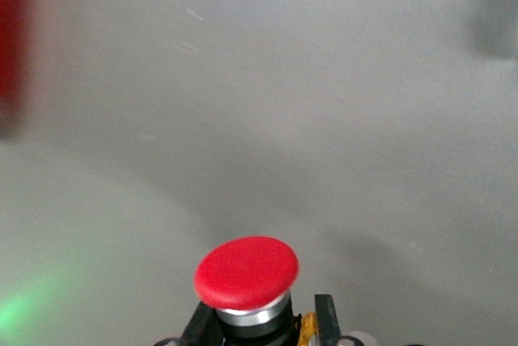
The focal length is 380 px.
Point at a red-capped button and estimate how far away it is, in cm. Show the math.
Position in the image: (242, 275)
Edges: (196, 272), (297, 272)
Apparent span = 297 - 196 = 101 px
Actual span ≈ 3.5 cm
Distance from the camera = focal length × actual span / apparent span = 380 × 3.5 / 101 = 13.2 cm
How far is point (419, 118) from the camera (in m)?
0.19
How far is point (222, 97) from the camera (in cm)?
22.1
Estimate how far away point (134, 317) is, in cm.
33.8
